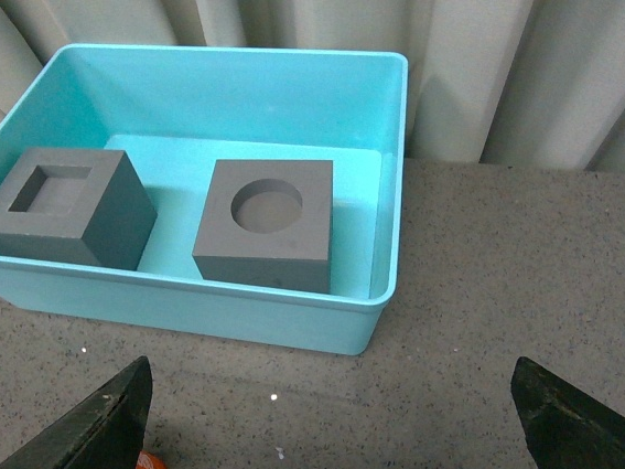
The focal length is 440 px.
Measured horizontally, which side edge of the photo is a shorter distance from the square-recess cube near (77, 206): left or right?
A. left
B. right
A. left
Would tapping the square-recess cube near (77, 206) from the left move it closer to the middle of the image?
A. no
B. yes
B. yes
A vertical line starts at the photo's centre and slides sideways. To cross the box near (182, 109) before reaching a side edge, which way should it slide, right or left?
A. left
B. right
A. left
